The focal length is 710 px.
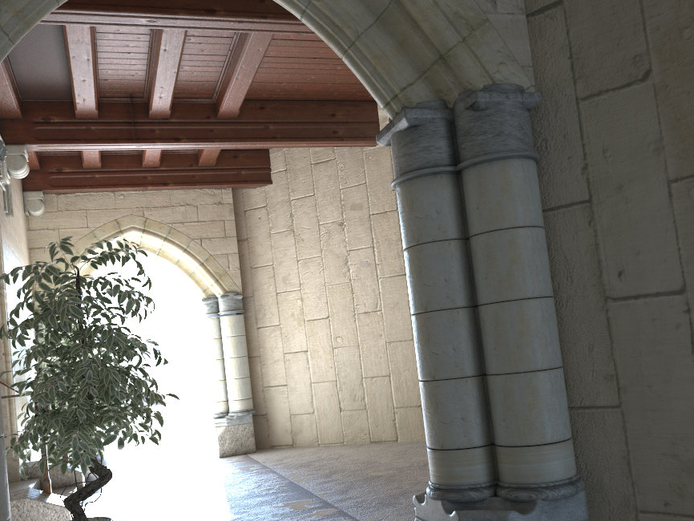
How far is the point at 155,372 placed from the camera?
9.24m

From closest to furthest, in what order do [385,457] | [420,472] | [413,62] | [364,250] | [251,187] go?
[413,62]
[420,472]
[385,457]
[364,250]
[251,187]

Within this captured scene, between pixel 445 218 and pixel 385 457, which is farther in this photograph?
pixel 385 457

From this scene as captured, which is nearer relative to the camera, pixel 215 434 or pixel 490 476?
pixel 490 476

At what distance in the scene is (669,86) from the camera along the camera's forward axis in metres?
2.20

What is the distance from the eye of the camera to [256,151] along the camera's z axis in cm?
804

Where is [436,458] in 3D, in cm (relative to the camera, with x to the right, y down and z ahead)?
(30, 67, 236)

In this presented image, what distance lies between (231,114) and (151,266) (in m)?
3.73

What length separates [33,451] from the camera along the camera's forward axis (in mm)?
5969

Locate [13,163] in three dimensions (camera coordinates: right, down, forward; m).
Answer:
(-2.69, -0.77, 5.82)

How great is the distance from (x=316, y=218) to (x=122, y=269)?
3.10 meters

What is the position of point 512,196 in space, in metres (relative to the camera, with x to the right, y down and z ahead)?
(0.53, -0.20, 2.31)

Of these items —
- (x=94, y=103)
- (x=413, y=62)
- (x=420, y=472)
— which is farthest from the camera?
(x=94, y=103)

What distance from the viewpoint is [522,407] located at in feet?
7.29

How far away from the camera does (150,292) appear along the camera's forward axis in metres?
9.39

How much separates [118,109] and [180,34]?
64.1 inches

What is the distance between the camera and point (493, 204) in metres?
2.31

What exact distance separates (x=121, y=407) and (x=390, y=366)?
4.37 metres

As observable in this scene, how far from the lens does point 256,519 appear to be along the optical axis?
4269mm

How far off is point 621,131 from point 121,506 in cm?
391

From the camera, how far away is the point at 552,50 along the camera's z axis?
247 centimetres

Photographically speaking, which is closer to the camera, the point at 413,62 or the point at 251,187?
the point at 413,62

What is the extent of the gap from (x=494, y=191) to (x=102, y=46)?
3.89 metres
